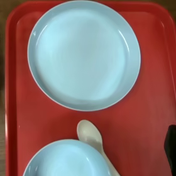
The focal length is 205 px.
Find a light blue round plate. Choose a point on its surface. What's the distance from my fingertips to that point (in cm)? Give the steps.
Where the fingertips would meet: at (65, 135), depth ≈ 9.5 cm
Light blue round plate: at (83, 53), depth ≈ 34.6 cm
Ahead = object depth − fingertip depth = 34.6 − 9.5 = 25.1 cm
Right of the fingertips ≈ 2.7 cm
Down from the fingertips ≈ -5.0 cm
Straight-line distance = √(ahead² + right² + down²) = √(25.1² + 2.7² + (-5.0)²) = 25.7 cm
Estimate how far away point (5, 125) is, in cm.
29.7
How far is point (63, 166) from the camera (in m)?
0.296
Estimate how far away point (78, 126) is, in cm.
31.0
